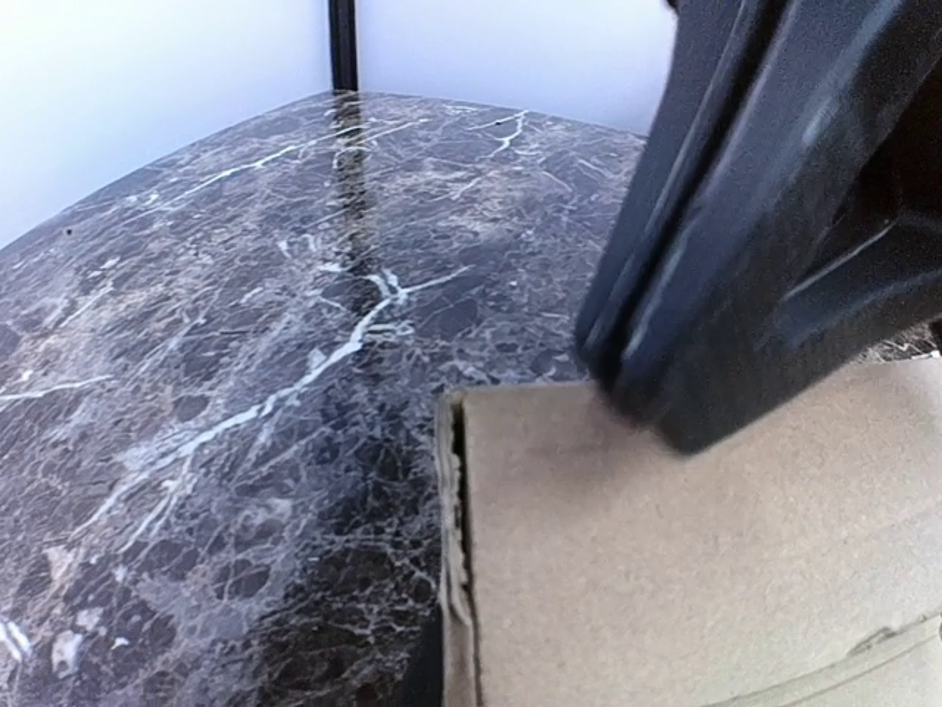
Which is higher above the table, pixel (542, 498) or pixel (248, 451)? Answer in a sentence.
Pixel (542, 498) is higher.
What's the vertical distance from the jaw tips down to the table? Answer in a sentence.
The tips are 4 cm up.
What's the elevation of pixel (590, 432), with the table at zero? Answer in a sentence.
Its height is 9 cm.
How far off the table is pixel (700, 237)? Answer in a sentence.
It's 13 cm up.
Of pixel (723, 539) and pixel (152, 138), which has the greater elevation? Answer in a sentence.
It's pixel (723, 539).
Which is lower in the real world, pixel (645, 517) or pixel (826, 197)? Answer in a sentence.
It's pixel (645, 517).
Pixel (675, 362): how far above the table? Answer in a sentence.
Its height is 12 cm.
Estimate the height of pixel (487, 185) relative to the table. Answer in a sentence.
It's 0 cm up.
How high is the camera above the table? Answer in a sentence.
It's 15 cm up.
